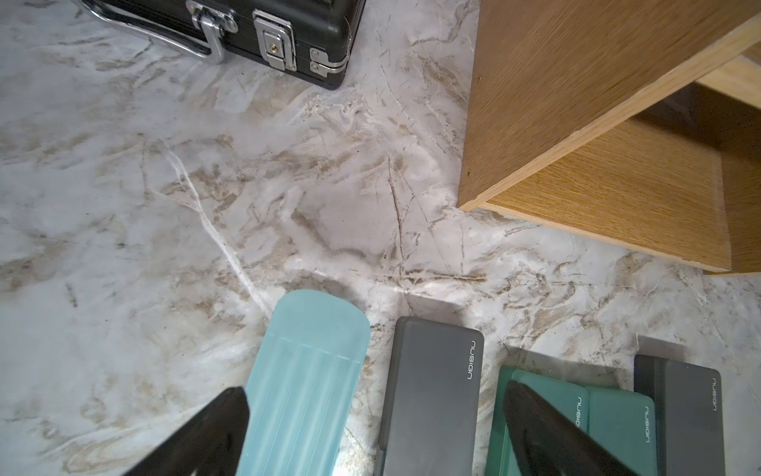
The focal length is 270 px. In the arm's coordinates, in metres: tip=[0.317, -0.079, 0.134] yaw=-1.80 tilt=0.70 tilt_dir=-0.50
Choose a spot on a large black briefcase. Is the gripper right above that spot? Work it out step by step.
Large black briefcase: pixel (294, 35)
Spot straight below the gripper: (344, 349)
Error right in the picture ≈ -0.045 m
Error up in the picture ≈ 0.211 m
Picture right, in the arm's axes = (cos(yaw), sin(yaw)) = (cos(-1.80), sin(-1.80)) = (-0.227, -0.974)
Picture up, in the arm's axes = (-sin(yaw), cos(yaw)) = (0.974, -0.227)
Move = error right × picture right + error up × picture up = -0.045 × (-0.227, -0.974) + 0.211 × (0.974, -0.227) = (0.216, -0.004) m
Goal = tip + move = (0.317, -0.079) + (0.216, -0.004) = (0.533, -0.083) m
Length of the move = √(0.216² + (-0.004)²) = 0.216 m
Lined up (within 0.02 m)? 0.216 ≥ 0.02, so no
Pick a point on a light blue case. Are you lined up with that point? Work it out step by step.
Light blue case: pixel (307, 365)
Spot straight below the gripper: (344, 349)
Error right in the picture ≈ -0.026 m
Error up in the picture ≈ -0.010 m
Picture right, in the arm's axes = (cos(yaw), sin(yaw)) = (cos(-1.80), sin(-1.80)) = (-0.227, -0.974)
Picture up, in the arm's axes = (-sin(yaw), cos(yaw)) = (0.974, -0.227)
Move = error right × picture right + error up × picture up = -0.026 × (-0.227, -0.974) + (-0.010) × (0.974, -0.227) = (-0.004, 0.028) m
Goal = tip + move = (0.317, -0.079) + (-0.004, 0.028) = (0.313, -0.051) m
Length of the move = √((-0.004)² + 0.028²) = 0.028 m
Lined up (within 0.02 m)? 0.028 ≥ 0.02, so no
